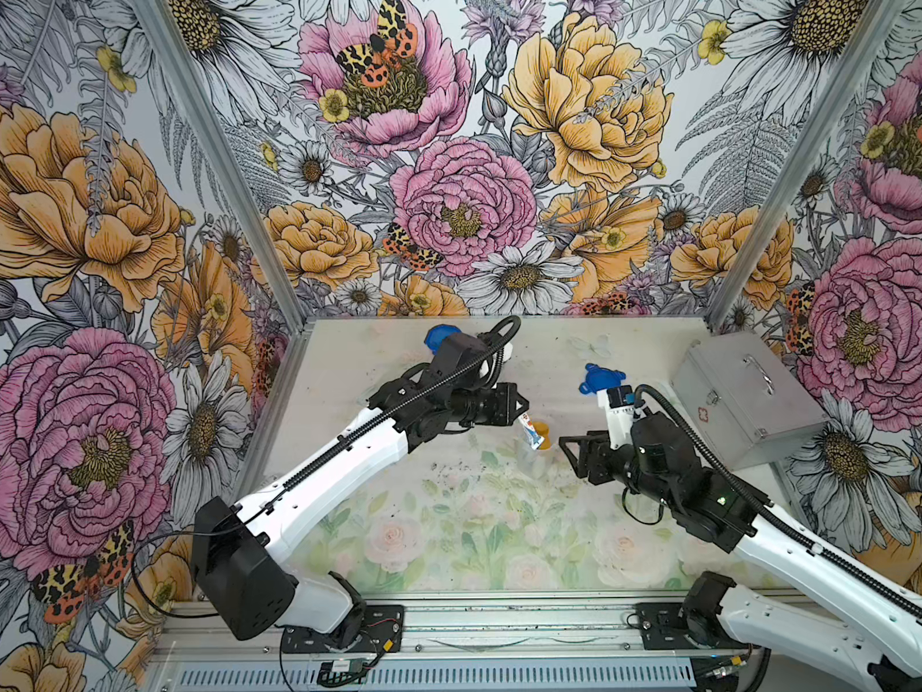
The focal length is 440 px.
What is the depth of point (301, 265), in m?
1.139
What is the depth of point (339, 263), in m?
1.134
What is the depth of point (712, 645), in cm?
67.1
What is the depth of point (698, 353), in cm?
96.2
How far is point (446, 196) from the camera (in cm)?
99.2
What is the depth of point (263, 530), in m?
0.417
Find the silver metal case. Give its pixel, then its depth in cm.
(740, 380), 93.5 cm
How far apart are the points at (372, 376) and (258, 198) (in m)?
0.482
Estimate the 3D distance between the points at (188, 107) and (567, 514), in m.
1.063
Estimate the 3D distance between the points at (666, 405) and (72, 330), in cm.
78.2
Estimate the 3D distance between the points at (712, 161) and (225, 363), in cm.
113.0
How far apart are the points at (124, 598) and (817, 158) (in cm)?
147.1
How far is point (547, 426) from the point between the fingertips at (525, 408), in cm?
14.6
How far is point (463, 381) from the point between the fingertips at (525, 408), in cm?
19.4
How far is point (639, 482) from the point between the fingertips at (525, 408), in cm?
22.2
